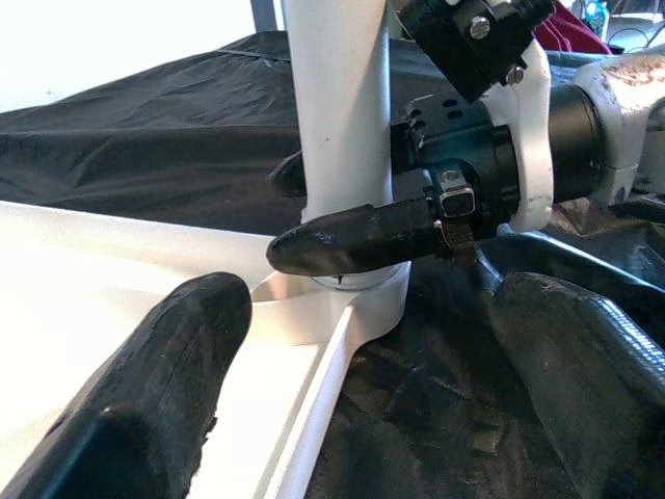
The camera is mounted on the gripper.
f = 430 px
Query: Is point (170, 104) more distant from the camera than 30 cm? Answer yes or no.
Result: yes
Query: Check whether the distance from the camera to point (376, 102) exceeds 10 cm. Answer yes or no.
Result: yes
Query: Between point (242, 257) and point (589, 237), how far is it (centimeters)?
Result: 21.0 cm
Query: Which is the far one, point (278, 258) or point (242, 257)?
Result: point (242, 257)
Query: Is point (75, 173) nearer the camera than point (589, 237), or is it the reverse?
Result: point (589, 237)
